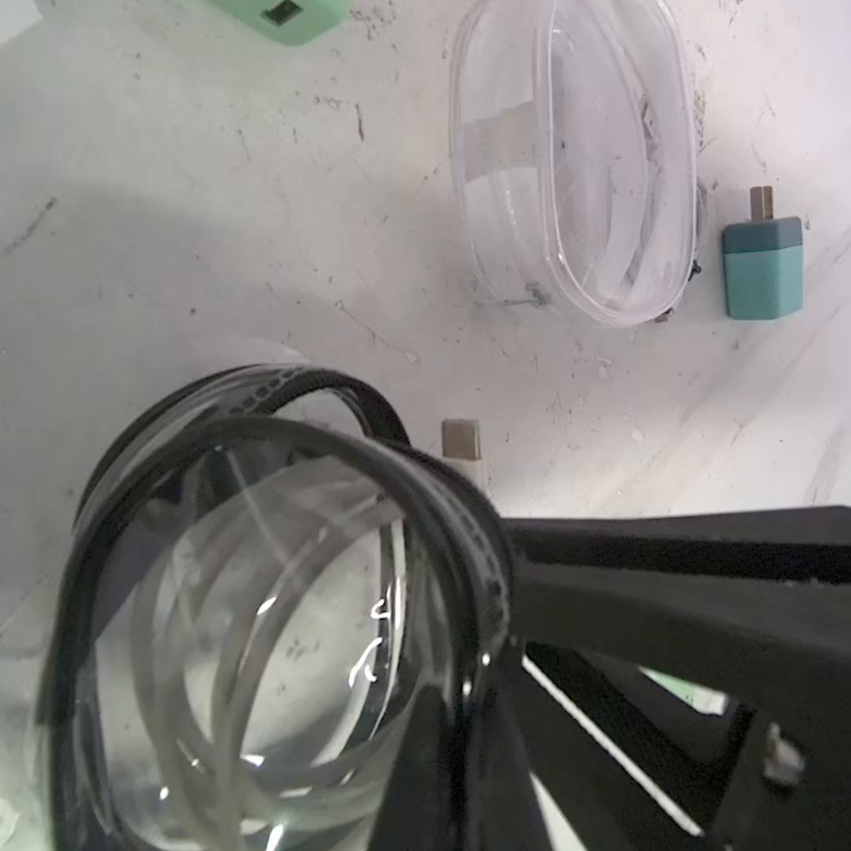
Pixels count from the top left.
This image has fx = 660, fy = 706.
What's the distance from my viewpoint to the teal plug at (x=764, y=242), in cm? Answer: Roughly 32.0cm.
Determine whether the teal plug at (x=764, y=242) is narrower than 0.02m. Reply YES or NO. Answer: NO
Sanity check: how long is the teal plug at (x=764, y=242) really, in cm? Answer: That's around 6.3cm.
